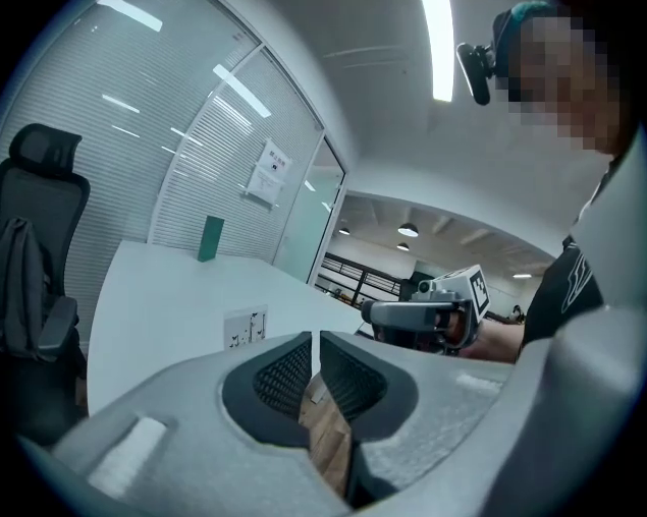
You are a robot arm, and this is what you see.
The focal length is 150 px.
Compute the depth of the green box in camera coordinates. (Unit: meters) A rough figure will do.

About 0.8 m.

